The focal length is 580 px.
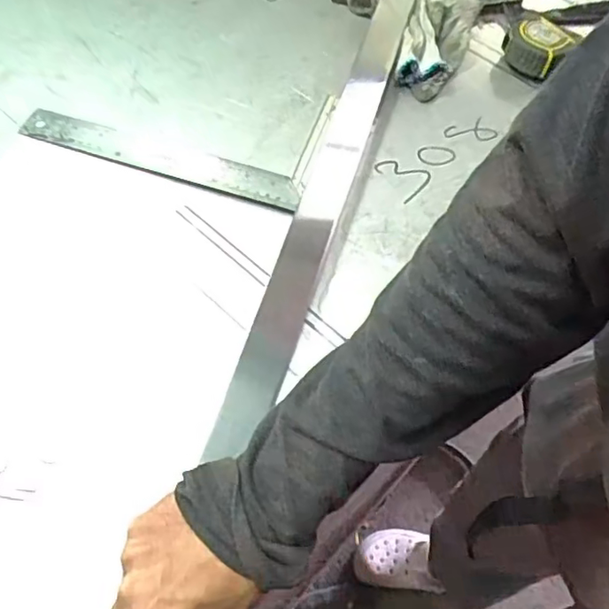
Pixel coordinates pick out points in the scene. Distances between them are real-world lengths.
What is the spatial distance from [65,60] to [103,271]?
0.229 metres

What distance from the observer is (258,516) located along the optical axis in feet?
1.117

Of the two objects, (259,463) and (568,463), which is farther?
(568,463)

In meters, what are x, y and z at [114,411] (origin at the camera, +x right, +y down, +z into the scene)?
(-0.194, 0.109, 0.596)

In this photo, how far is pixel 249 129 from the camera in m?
0.584

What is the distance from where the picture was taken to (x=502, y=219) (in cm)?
29.2

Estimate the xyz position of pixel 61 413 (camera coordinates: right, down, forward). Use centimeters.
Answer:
(-25.0, 11.2, 60.1)

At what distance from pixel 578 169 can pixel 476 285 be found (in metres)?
0.072

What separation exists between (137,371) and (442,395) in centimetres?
35.7

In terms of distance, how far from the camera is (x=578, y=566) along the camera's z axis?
47.7 centimetres

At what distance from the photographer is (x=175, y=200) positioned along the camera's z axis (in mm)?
548

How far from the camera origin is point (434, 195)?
55.4cm

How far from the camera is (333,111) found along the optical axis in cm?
58.3

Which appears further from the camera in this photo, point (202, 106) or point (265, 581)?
point (202, 106)

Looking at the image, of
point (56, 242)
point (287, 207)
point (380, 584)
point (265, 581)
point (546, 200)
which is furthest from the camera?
point (380, 584)

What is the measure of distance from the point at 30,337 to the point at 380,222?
373 millimetres

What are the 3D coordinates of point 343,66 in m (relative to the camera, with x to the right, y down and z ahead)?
(0.043, -0.263, 0.648)

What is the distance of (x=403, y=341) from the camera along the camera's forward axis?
319 mm

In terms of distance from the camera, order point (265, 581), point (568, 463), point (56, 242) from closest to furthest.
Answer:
point (265, 581)
point (568, 463)
point (56, 242)

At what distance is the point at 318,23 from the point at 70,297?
1.365 feet

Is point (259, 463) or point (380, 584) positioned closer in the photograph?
point (259, 463)

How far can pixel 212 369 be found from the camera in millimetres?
518

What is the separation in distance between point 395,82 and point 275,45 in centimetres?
14.0
